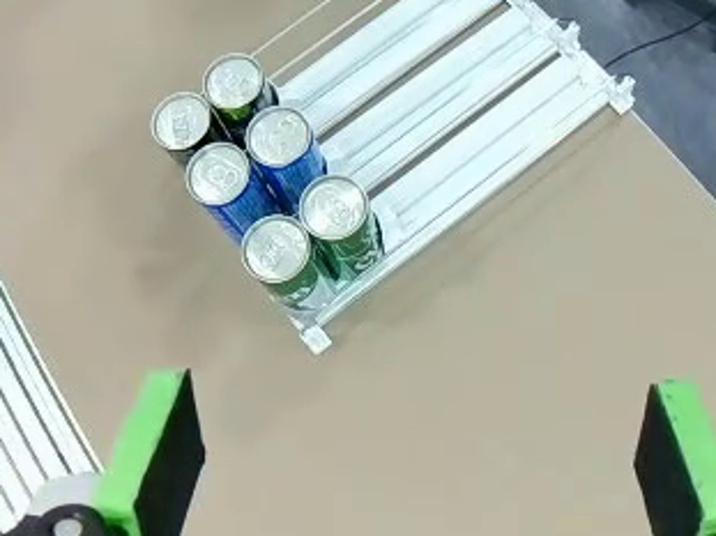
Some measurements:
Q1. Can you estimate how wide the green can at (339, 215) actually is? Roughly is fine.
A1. About 2 inches

